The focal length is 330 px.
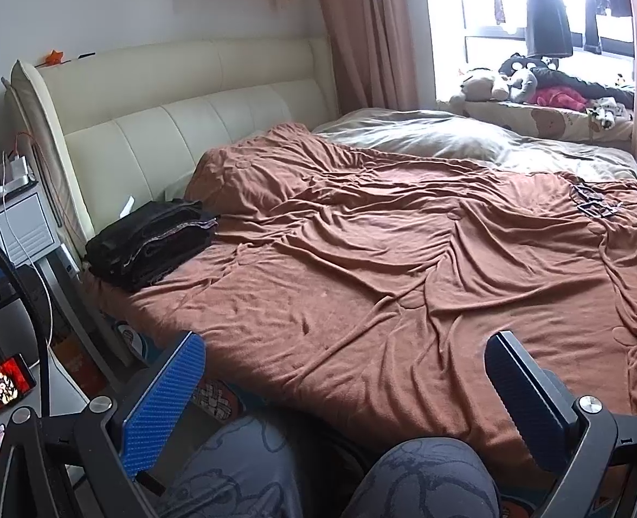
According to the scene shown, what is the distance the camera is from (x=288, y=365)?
0.425 meters

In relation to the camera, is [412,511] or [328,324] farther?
[328,324]

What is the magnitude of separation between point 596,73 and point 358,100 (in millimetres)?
1648

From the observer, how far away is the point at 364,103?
2.002 m

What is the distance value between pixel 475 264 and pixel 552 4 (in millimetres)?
2041

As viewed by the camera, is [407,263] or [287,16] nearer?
[407,263]

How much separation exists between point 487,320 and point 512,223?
29.1 cm

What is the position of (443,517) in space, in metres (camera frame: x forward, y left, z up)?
(0.197, -0.090, -0.200)

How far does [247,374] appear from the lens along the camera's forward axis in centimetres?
44.1

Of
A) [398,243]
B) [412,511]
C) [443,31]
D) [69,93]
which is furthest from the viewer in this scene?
[443,31]

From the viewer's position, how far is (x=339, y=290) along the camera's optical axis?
53.8 cm

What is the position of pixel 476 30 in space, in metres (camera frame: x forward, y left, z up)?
(1.862, -1.088, 1.606)

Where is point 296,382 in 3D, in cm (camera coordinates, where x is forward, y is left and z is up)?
(40.4, 2.8, -15.1)

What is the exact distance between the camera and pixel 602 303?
0.370 m

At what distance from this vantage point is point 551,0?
1.269m

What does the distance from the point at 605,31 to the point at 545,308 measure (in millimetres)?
2216

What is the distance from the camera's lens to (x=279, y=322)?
496mm

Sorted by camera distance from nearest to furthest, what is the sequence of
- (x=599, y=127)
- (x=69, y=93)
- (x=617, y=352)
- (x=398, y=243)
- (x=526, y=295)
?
(x=617, y=352)
(x=526, y=295)
(x=398, y=243)
(x=69, y=93)
(x=599, y=127)

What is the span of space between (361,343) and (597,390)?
11.62 inches

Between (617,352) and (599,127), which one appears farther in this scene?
(599,127)

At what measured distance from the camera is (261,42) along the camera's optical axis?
5.345ft

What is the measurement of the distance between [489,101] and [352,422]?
6.142 ft

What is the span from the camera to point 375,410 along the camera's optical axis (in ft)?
1.148
